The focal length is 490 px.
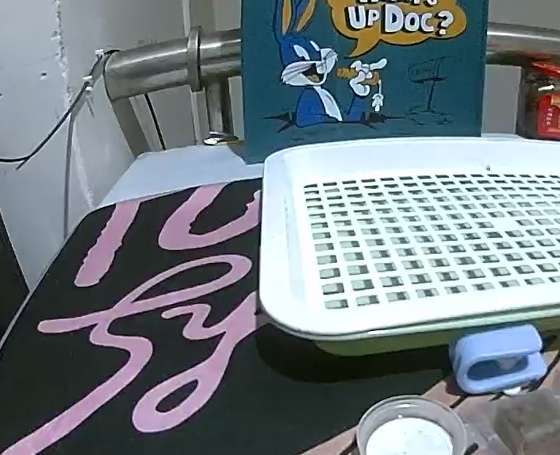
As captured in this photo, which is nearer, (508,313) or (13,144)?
(508,313)

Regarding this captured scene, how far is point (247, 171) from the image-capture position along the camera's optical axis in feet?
1.630

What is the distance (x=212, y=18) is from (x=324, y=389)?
147.5 cm

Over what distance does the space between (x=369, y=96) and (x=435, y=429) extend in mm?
405

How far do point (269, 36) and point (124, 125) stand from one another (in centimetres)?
25.7

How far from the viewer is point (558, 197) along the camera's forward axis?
13.72 inches

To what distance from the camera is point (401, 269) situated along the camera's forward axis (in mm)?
265

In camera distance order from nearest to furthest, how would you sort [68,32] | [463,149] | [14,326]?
[14,326] → [463,149] → [68,32]

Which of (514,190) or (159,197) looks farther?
(159,197)

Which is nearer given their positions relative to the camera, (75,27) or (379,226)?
(379,226)

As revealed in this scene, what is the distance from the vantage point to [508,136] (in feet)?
1.897

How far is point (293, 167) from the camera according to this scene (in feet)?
1.328

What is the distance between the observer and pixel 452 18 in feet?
1.531

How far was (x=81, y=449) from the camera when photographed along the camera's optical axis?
0.617 ft

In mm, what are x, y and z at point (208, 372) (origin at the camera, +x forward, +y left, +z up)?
(224, 36, -67)

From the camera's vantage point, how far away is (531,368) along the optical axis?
0.598 ft

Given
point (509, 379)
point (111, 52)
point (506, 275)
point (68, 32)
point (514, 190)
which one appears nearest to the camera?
point (509, 379)

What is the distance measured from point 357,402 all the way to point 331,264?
0.099 meters

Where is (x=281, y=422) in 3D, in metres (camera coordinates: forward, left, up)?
(0.190, 0.001, -0.079)

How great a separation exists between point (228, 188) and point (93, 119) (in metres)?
0.220

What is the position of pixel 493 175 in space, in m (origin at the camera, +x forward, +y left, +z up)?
(0.397, -0.182, 0.051)

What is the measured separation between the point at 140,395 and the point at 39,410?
58 millimetres

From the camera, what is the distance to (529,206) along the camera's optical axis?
1.093 ft
